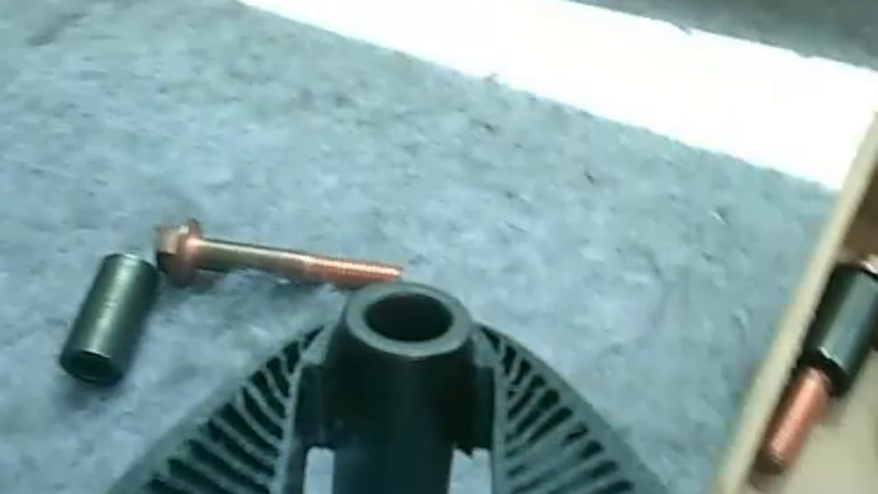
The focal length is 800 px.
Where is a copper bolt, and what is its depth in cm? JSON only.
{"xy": [804, 402], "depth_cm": 21.5}
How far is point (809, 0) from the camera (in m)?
0.373
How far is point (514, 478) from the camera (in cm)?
9.1
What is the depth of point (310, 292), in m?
0.251
